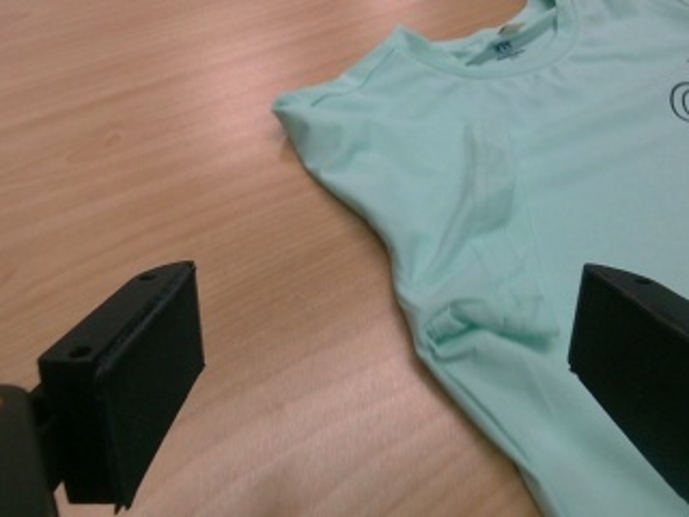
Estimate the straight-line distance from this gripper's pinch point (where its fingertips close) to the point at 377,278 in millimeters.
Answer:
76

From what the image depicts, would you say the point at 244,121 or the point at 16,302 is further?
the point at 244,121

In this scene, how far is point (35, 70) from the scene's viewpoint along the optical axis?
0.280 metres

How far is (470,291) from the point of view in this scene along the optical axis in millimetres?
170

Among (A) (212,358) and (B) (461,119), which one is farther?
(B) (461,119)

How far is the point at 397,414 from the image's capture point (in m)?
0.157

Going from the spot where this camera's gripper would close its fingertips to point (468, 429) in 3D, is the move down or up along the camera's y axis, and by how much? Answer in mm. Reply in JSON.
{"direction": "down", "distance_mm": 49}

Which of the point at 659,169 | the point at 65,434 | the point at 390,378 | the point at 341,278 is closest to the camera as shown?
the point at 65,434

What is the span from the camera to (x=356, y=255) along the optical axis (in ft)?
0.646

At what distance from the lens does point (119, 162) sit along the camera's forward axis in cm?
23.2

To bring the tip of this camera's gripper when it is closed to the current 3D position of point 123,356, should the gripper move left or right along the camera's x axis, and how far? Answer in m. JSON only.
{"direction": "left", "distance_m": 0.043}

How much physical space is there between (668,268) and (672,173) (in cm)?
6.1

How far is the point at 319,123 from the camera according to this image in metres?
0.229

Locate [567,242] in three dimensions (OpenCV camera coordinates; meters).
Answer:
(0.095, -0.007, 0.199)

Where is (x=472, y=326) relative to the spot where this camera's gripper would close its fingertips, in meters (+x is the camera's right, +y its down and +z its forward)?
(0.036, 0.017, 0.053)

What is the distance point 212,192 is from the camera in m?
0.219

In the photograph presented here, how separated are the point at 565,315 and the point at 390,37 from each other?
187 mm

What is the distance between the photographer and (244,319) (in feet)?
0.586

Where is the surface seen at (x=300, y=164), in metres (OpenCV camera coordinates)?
(-0.022, -0.046, 0.230)

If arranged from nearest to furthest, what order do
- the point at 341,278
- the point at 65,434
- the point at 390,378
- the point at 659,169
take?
the point at 65,434 → the point at 390,378 → the point at 341,278 → the point at 659,169

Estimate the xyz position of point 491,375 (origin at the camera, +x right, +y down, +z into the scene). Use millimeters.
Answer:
(50, 40, 159)

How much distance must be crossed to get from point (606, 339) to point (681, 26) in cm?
31.9

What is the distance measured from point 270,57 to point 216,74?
3.5 cm

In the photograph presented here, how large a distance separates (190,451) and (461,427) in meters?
0.089

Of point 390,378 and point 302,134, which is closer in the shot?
point 390,378

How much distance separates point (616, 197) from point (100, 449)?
8.90 inches

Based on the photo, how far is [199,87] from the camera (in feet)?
0.880
